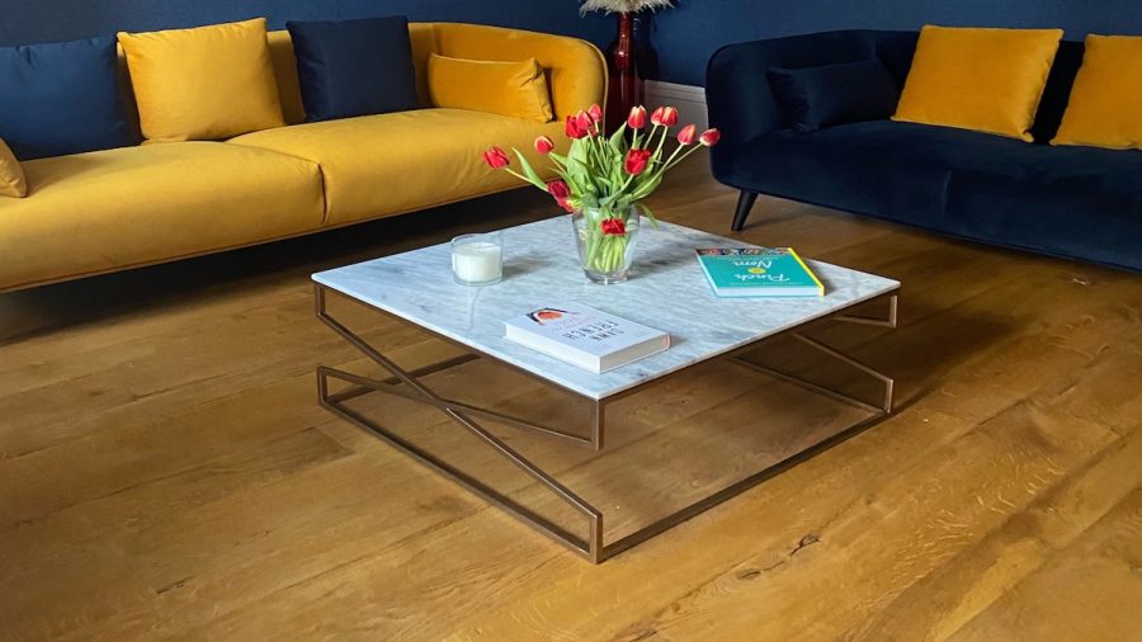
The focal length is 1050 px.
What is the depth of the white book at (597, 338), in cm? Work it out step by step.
Opposite edges: (504, 322), (670, 345)
Real size ≈ 31.1 cm
Apparent size = sqrt((670 - 504)^2 + (345 - 322)^2) = 168 px
Depth = focal length * real size / apparent size = 1050 * 31.1 / 168 = 194.4 cm
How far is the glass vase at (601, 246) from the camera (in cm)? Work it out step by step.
Opposite edges: (606, 210), (606, 284)
Real size ≈ 16.2 cm
Apparent size = 284 - 210 = 74 px
Depth = focal length * real size / apparent size = 1050 * 16.2 / 74 = 229.9 cm
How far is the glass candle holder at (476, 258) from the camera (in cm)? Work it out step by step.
Opposite edges: (450, 258), (503, 258)
Real size ≈ 11.4 cm
Apparent size = 503 - 450 = 53 px
Depth = focal length * real size / apparent size = 1050 * 11.4 / 53 = 225.8 cm
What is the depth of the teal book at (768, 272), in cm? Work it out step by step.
Opposite edges: (703, 273), (815, 273)
Real size ≈ 24.6 cm
Apparent size = 815 - 703 = 112 px
Depth = focal length * real size / apparent size = 1050 * 24.6 / 112 = 230.6 cm
